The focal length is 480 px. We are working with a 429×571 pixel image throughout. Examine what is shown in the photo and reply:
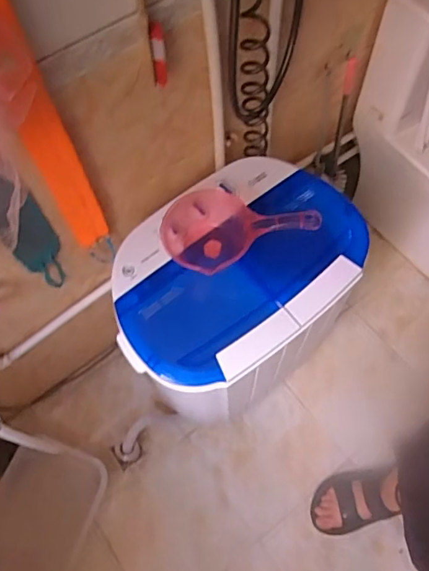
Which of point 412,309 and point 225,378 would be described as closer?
point 225,378

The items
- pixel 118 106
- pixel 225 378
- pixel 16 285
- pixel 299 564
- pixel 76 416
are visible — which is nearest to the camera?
pixel 118 106

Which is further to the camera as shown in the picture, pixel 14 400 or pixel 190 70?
pixel 14 400

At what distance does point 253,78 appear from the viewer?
782 millimetres

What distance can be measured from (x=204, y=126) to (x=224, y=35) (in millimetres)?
207

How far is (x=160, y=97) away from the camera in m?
0.756

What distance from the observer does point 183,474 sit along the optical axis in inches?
46.74

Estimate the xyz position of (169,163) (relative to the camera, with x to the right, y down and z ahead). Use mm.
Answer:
(-86, -232, 907)

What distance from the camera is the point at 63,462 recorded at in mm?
1157

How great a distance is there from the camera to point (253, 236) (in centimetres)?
79.1

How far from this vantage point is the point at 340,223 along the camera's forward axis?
2.902ft

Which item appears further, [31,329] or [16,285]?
[31,329]

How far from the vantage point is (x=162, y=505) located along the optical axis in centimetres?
116.6

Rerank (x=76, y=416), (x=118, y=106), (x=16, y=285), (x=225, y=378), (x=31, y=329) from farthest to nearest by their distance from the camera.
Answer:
(x=76, y=416), (x=31, y=329), (x=16, y=285), (x=225, y=378), (x=118, y=106)

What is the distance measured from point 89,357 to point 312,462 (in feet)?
2.051

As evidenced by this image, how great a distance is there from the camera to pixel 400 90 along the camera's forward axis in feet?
3.479

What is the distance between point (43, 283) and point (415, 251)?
0.954 m

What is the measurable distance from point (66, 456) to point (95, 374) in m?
0.224

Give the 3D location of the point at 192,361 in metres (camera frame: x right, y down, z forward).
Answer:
(-0.037, 0.125, 0.810)

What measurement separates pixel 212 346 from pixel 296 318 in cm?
15.0

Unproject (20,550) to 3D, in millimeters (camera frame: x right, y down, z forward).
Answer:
(-433, 589, 1105)

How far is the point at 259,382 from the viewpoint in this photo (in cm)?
124.8

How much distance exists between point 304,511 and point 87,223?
837 millimetres
